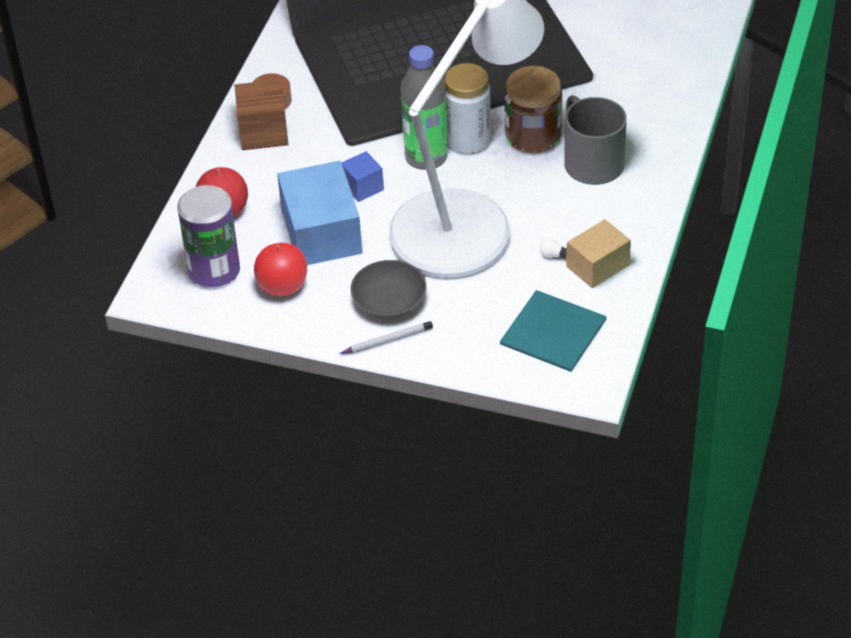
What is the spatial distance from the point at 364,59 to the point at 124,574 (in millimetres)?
1010

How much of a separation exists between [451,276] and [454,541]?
0.91m

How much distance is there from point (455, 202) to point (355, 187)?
0.426 ft

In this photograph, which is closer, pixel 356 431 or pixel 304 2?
pixel 304 2

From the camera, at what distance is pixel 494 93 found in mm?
2806

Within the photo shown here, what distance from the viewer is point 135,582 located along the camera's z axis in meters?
3.36

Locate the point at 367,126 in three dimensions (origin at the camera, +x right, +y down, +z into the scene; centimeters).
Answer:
(-7.7, -25.7, 277.1)

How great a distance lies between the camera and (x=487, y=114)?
2.71m

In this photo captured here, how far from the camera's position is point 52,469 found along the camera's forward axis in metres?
3.53

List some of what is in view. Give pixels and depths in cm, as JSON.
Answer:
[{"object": "jar", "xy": [533, 109], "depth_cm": 268.2}]

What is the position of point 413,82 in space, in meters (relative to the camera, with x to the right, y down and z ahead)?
(-0.015, -0.299, 2.631)

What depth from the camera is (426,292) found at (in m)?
2.58

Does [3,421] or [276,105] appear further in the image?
[3,421]

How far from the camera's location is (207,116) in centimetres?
411.5

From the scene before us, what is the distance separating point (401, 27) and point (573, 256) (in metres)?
0.52

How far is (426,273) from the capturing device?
258.9 centimetres

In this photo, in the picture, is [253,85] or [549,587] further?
[549,587]

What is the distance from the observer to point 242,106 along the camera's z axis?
272.9cm
